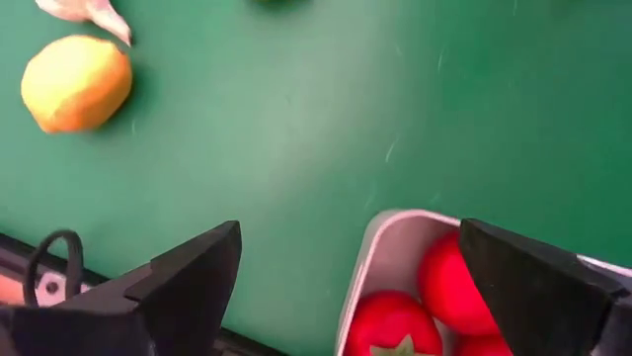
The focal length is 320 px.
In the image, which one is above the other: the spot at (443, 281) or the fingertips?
the fingertips
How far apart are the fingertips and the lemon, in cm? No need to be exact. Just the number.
22
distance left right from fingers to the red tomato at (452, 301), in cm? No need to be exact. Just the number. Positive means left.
-8
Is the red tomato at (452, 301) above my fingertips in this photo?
no
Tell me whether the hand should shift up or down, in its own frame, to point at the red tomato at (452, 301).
down
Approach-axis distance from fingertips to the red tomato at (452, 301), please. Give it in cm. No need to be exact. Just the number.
7
